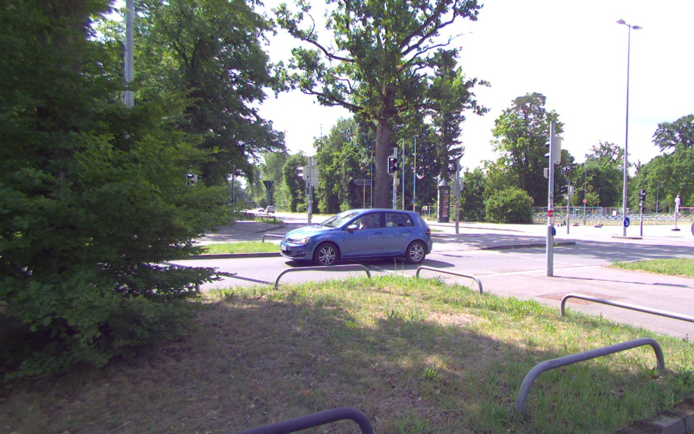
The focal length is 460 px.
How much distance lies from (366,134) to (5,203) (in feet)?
256

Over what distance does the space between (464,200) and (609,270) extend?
49.5 metres

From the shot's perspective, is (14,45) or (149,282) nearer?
(14,45)

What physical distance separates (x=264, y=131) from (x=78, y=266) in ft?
101

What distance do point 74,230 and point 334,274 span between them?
5454 mm

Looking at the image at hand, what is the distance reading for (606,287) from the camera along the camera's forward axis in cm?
820

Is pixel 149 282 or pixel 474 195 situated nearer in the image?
pixel 149 282

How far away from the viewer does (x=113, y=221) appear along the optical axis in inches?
151

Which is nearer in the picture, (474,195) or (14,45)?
(14,45)

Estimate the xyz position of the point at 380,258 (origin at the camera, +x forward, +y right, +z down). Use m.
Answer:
(12.73, 0.95, 1.10)

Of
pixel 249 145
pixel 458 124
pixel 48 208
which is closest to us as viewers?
pixel 48 208

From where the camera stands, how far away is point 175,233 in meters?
4.07

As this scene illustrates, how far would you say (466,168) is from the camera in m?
59.7

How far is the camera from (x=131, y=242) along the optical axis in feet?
13.0

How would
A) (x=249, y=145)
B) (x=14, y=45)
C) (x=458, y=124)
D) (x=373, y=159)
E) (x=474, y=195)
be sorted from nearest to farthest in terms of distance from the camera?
(x=14, y=45)
(x=373, y=159)
(x=249, y=145)
(x=474, y=195)
(x=458, y=124)

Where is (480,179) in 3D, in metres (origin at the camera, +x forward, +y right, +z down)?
(57.02, 16.97, -4.54)

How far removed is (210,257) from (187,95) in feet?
25.9

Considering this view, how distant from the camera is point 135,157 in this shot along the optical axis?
12.6 feet

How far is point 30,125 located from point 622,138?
1163 inches

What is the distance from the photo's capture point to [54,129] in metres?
4.13

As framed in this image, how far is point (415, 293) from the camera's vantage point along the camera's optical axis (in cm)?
718

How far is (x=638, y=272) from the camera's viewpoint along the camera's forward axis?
1033 centimetres

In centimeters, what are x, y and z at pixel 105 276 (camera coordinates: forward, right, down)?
(394, -195, 46)
